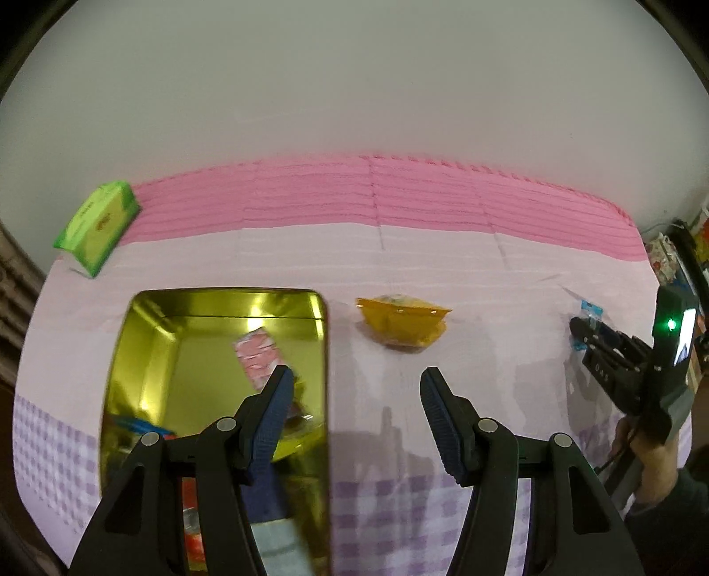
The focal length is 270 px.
Does the point at <457, 291> or the point at <377, 434> sit farther from the camera? Answer: point at <457, 291>
camera to the point at <398, 190> distance pls
In mm, please. Number only. Answer: 313
What's the camera's distance to the point at <570, 167> in mm? Number only. Answer: 301
What's the distance to the point at <256, 409> from the camera position in mm? Number only. Answer: 82
Where along the depth axis is the point at <499, 245>, counting from the camera in mm? Number only. Answer: 273
distance from the point at <457, 291> to the point at <398, 190> in mm? Number only. Answer: 153
